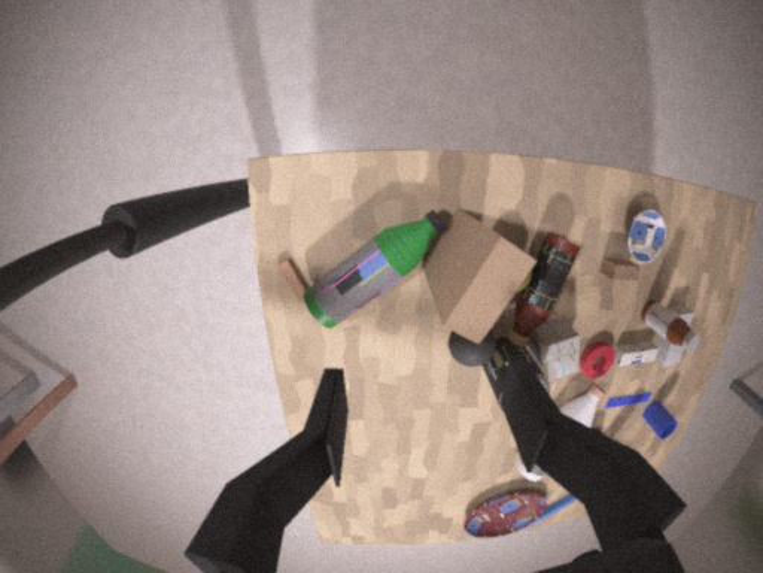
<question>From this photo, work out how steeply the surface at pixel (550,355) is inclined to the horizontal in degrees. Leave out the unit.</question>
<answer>1</answer>
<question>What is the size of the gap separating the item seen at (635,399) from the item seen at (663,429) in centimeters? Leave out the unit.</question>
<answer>1.9</answer>
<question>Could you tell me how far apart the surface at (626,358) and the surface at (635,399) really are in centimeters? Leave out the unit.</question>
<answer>16.3</answer>
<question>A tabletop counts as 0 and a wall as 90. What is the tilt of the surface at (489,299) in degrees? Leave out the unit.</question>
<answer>0</answer>
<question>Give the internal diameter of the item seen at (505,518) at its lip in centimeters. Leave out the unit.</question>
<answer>19.7</answer>
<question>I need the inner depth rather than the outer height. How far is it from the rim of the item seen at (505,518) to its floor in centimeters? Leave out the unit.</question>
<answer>2.7</answer>
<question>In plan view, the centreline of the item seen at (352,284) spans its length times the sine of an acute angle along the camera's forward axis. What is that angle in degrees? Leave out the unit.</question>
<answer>38</answer>
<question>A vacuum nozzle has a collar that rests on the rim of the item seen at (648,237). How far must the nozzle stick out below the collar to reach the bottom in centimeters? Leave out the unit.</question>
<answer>1.7</answer>
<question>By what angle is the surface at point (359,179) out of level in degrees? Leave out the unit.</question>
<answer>0</answer>
